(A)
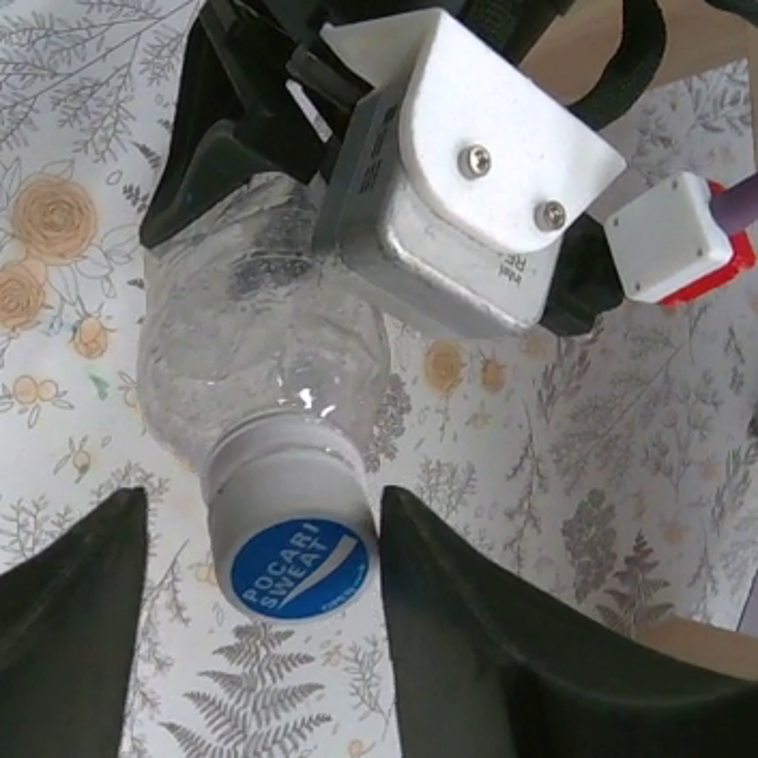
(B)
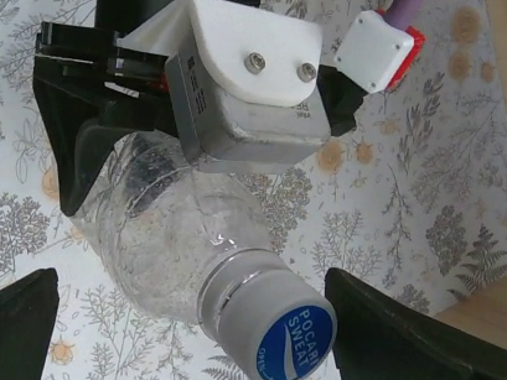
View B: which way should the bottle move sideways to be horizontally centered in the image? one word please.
Right

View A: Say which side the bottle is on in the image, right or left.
Left

